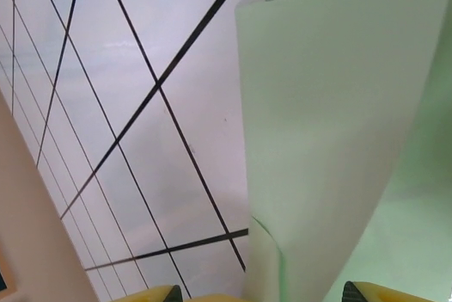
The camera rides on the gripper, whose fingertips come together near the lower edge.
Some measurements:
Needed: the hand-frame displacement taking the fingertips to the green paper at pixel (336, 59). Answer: Right by 2.5 centimetres / up by 5.6 centimetres / forward by 5.2 centimetres
